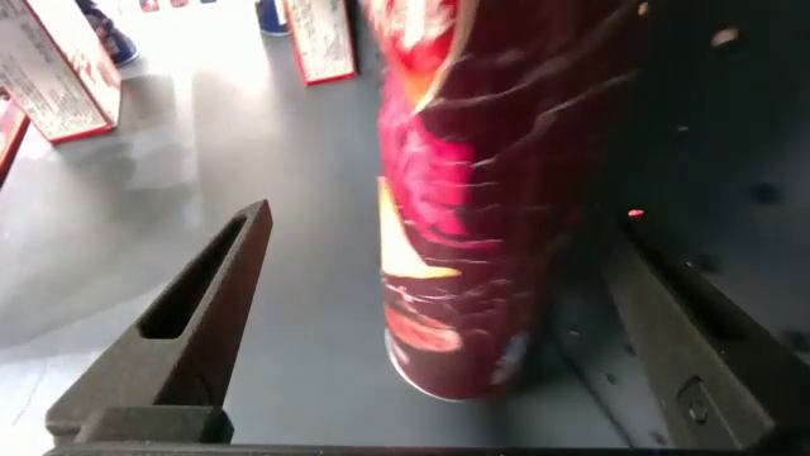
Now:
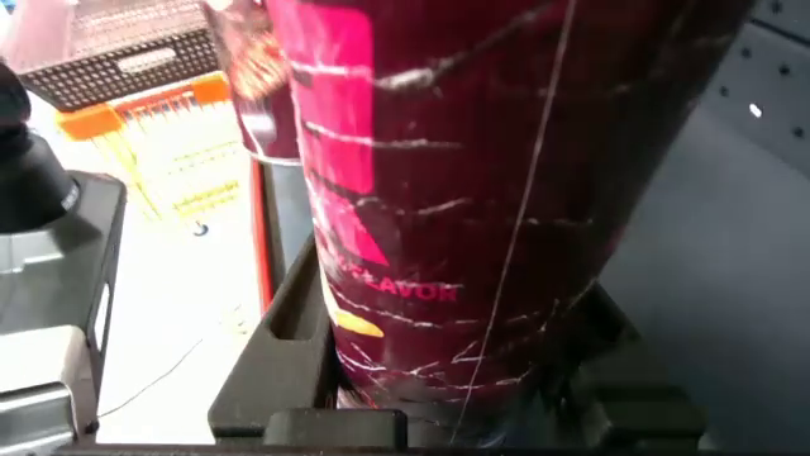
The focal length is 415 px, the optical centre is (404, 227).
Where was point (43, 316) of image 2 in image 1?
out of view
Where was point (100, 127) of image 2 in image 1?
out of view
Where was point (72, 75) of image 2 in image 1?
out of view
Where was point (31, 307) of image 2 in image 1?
out of view
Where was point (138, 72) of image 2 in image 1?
out of view
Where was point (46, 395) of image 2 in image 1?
out of view
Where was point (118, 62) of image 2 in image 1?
out of view
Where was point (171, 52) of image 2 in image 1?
out of view
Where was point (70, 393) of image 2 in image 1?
out of view
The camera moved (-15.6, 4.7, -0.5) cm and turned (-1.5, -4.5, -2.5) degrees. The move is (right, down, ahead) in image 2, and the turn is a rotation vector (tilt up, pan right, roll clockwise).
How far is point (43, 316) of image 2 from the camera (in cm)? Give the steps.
Same point in image 1: out of view, so can't triangulate
Estimated depth ≈ 32.5 cm
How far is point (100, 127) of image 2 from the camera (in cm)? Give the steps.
Same point in image 1: out of view, so can't triangulate
Estimated depth ≈ 54.4 cm
